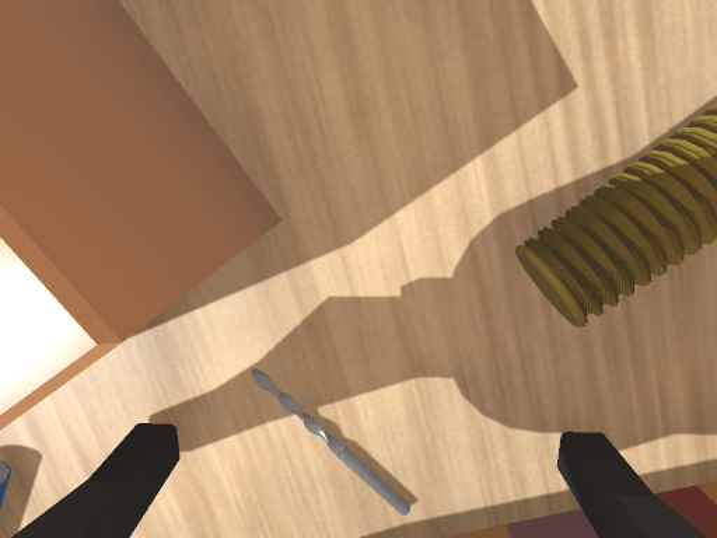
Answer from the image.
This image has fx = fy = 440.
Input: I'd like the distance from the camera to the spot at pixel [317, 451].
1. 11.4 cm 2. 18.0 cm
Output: 1
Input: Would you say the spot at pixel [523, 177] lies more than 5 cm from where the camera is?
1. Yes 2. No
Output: 1
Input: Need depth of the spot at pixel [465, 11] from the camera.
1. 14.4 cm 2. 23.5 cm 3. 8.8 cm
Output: 3
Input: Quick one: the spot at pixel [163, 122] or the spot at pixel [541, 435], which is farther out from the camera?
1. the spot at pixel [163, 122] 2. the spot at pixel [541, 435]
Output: 2
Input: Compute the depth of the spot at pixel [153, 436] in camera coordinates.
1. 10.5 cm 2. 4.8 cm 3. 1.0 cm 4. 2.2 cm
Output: 1
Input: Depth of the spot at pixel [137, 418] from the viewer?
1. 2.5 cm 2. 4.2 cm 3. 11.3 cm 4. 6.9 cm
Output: 3
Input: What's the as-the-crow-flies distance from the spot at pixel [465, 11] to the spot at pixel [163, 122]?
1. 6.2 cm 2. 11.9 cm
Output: 1
